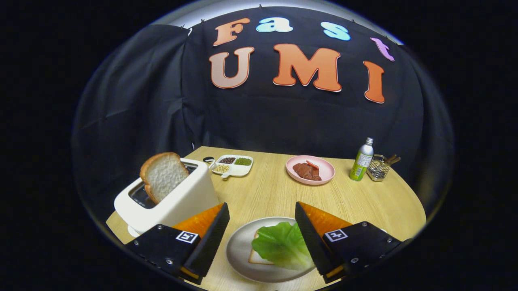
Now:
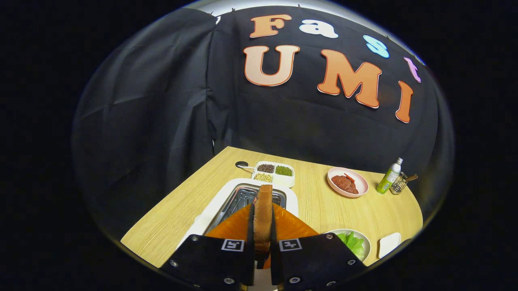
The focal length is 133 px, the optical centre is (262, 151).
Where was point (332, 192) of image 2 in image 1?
[290, 179]
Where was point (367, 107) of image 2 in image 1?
[328, 92]
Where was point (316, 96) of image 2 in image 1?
[274, 89]
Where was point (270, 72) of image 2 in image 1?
[231, 75]
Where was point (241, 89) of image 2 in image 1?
[211, 94]
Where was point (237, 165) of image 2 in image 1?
[204, 160]
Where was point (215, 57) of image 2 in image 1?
[187, 69]
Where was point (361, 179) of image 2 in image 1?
[327, 165]
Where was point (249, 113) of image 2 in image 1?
[219, 115]
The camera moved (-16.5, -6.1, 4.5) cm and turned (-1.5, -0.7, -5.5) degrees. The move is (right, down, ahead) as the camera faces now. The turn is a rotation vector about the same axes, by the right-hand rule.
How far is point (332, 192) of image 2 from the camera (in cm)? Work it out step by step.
Match in image 1: (290, 179)
Lens distortion: too large to triangulate
Depth by eye ≈ 43.0 cm
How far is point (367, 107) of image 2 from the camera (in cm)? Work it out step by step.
Match in image 1: (328, 92)
Lens distortion: too large to triangulate
Depth by eye ≈ 48.9 cm
